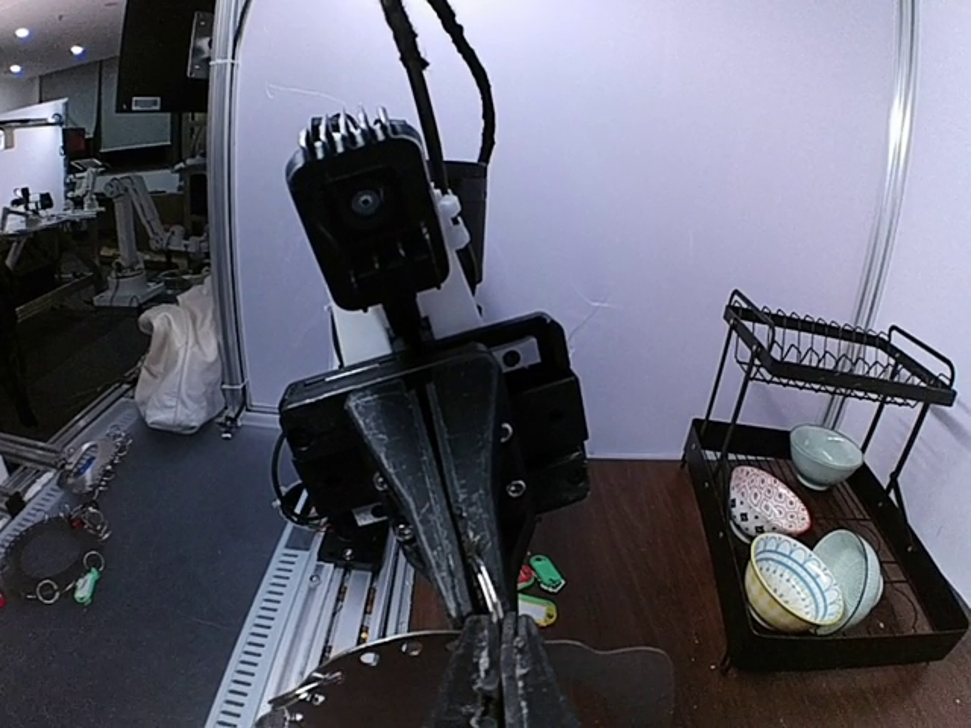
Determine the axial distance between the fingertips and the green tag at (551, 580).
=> 31 centimeters.
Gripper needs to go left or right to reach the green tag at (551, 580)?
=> Right.
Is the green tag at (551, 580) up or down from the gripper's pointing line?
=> Down.
